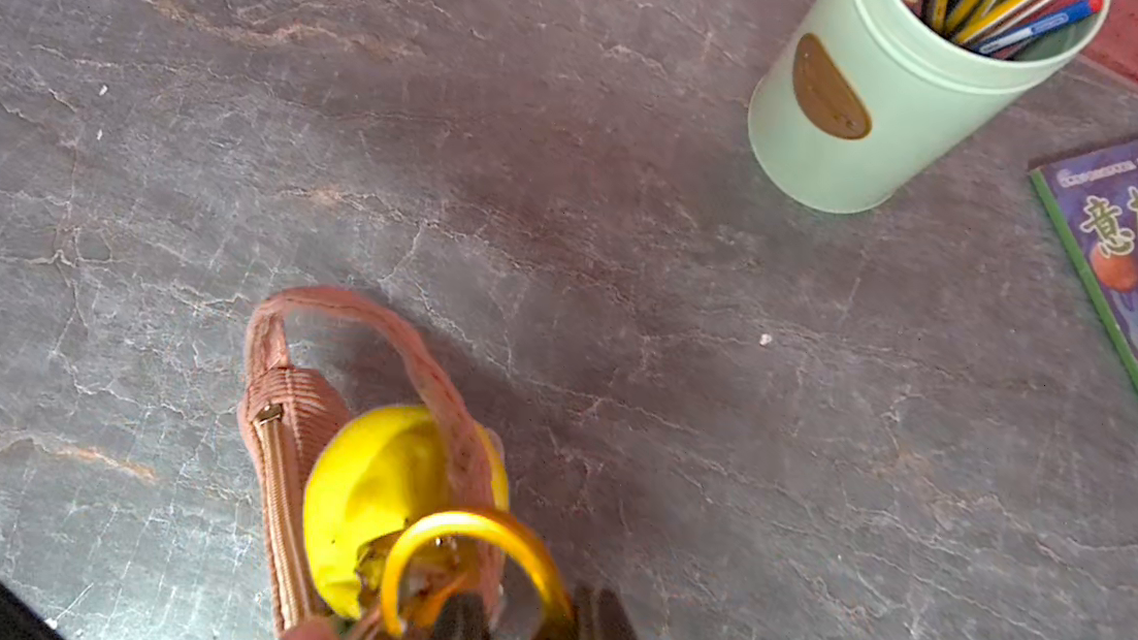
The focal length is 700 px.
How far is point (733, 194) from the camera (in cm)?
43.3
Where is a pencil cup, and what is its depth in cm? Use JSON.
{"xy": [874, 97], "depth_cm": 33.1}
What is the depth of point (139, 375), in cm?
38.1
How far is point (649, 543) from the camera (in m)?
0.368
